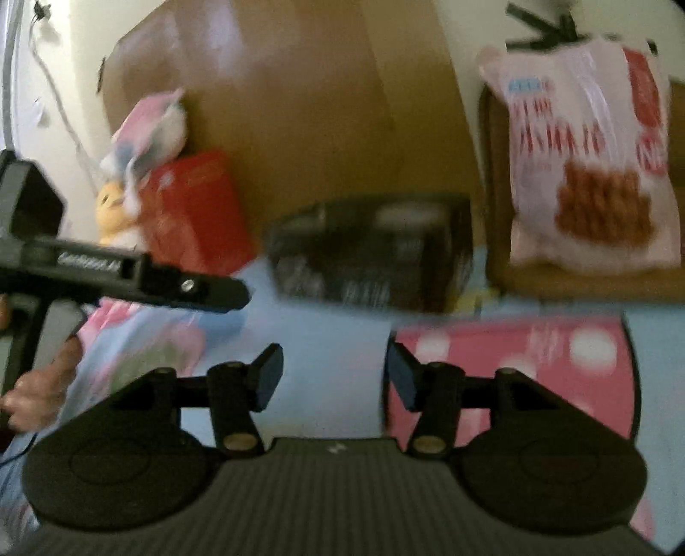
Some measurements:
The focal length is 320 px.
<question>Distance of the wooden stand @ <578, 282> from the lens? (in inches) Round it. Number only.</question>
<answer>9</answer>
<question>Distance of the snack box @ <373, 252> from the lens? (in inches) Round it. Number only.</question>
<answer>11</answer>
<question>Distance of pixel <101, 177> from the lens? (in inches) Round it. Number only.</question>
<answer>27</answer>
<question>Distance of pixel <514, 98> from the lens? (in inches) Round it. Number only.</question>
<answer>10</answer>
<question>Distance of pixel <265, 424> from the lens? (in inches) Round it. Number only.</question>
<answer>8</answer>
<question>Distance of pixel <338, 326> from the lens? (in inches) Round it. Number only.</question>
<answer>11</answer>
